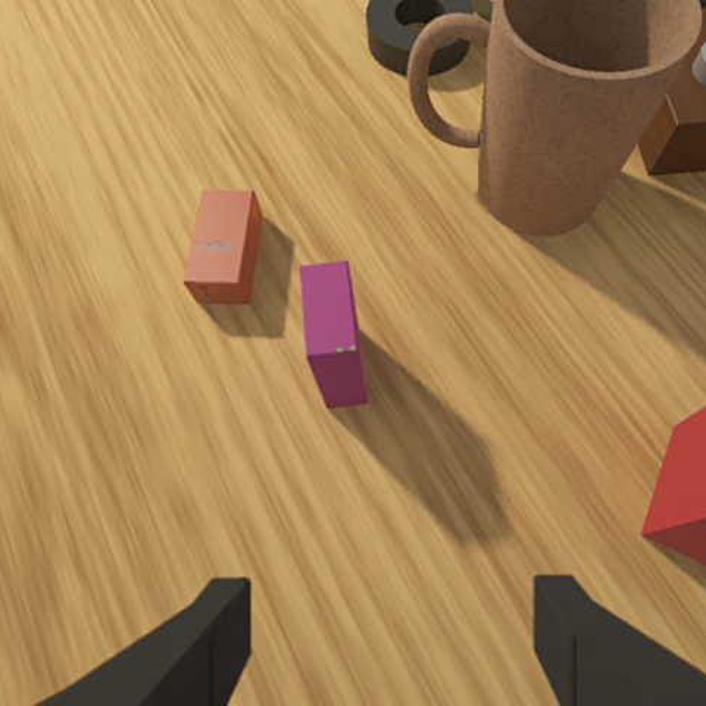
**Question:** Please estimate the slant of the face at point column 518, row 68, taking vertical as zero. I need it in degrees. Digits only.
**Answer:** 1

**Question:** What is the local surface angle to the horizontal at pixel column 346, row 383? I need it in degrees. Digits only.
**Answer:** 90

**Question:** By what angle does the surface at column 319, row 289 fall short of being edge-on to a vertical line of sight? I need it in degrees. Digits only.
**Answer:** 90

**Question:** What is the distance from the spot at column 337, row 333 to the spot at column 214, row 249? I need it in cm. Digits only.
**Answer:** 10.6

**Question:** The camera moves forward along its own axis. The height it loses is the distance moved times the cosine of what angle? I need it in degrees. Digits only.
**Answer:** 24

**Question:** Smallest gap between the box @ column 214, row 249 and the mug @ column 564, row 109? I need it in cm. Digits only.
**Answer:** 9.4

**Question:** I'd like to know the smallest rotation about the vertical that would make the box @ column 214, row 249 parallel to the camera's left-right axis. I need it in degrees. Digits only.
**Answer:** 86

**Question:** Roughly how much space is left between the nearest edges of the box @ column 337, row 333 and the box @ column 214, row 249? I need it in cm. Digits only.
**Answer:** 4.1

